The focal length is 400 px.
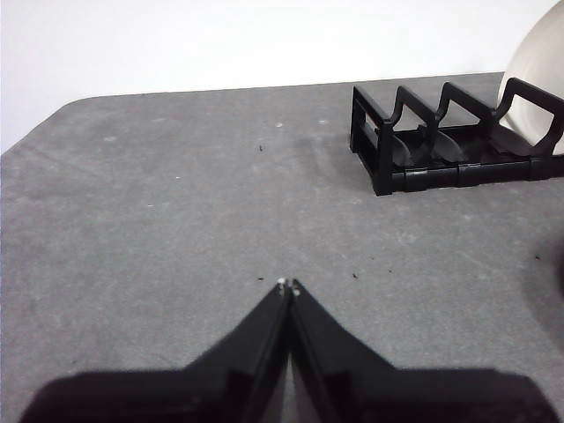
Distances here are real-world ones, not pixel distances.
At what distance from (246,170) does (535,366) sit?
0.34 metres

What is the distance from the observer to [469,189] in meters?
0.41

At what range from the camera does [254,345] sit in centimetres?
8.7

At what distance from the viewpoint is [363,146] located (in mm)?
468

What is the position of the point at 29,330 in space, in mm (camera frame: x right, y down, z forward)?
(-180, 83, 280)

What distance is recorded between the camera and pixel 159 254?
343 millimetres

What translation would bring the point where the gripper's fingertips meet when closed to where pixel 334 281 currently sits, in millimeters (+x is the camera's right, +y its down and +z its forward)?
(35, 27, 174)

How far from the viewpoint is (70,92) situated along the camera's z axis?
730mm

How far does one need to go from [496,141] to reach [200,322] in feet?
1.28

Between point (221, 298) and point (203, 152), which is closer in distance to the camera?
point (221, 298)

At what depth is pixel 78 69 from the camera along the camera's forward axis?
712 mm

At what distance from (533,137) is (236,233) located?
373 mm

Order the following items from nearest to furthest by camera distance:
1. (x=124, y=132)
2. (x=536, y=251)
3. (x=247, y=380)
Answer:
1. (x=247, y=380)
2. (x=536, y=251)
3. (x=124, y=132)

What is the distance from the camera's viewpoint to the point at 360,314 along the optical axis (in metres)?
0.28

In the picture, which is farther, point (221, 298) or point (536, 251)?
point (536, 251)

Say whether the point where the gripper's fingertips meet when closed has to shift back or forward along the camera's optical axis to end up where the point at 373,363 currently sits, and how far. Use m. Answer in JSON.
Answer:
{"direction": "back", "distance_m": 0.053}

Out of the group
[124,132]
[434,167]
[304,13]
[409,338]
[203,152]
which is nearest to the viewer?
[409,338]

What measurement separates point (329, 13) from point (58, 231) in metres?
0.57

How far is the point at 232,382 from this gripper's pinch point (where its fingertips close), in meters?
0.07

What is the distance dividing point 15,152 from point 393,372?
2.041 ft

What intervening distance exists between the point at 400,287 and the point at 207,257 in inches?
6.20

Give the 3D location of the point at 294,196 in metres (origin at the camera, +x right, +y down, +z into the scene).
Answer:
(0.006, -0.017, 0.417)

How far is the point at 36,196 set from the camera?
0.44 metres

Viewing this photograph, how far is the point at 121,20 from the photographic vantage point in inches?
26.77

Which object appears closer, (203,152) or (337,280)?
(337,280)

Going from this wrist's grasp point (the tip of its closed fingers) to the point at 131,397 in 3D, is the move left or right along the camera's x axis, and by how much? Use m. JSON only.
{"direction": "left", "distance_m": 0.020}

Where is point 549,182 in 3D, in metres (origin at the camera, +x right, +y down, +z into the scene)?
(0.267, -0.030, 0.411)
